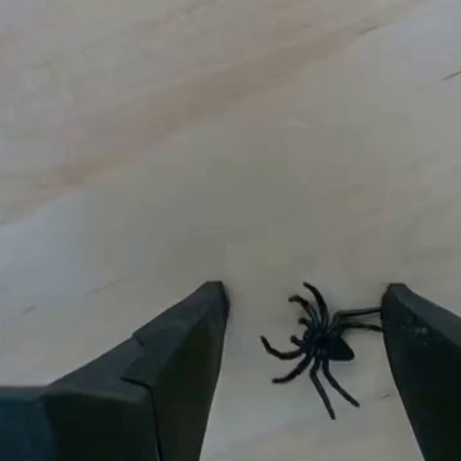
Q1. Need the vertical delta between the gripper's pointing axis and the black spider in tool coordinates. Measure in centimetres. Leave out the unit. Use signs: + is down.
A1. 0.7

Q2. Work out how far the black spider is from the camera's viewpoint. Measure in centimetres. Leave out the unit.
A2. 10.4

